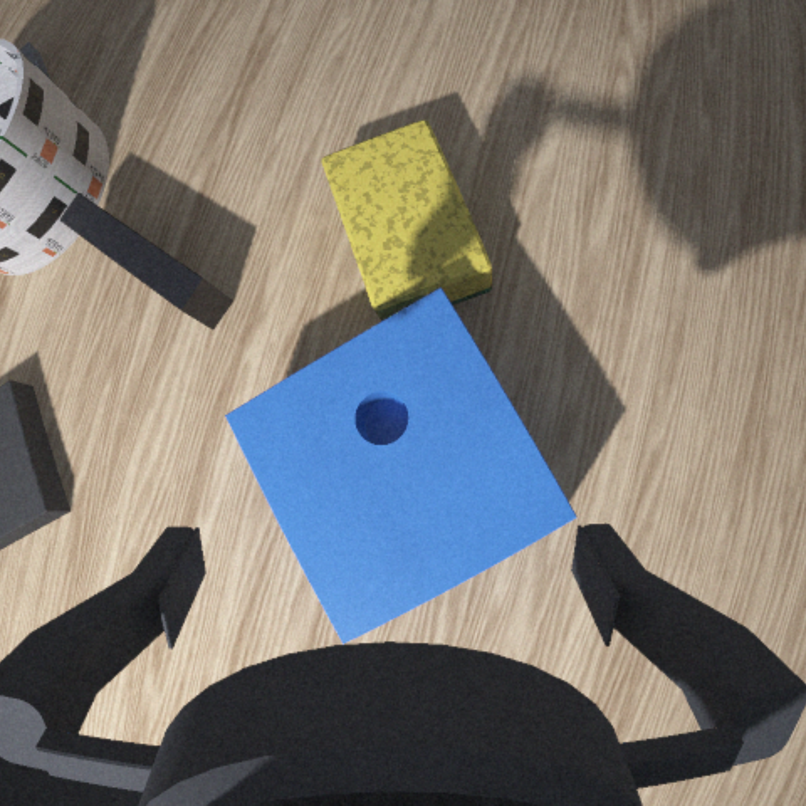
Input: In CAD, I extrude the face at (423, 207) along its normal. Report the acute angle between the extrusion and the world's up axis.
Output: 0 deg
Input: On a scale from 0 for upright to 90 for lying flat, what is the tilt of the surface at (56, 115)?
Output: 1 deg
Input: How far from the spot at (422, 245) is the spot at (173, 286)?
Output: 12.6 cm
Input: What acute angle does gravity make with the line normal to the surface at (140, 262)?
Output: 0 deg
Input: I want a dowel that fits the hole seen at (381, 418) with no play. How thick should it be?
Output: 2.3 cm
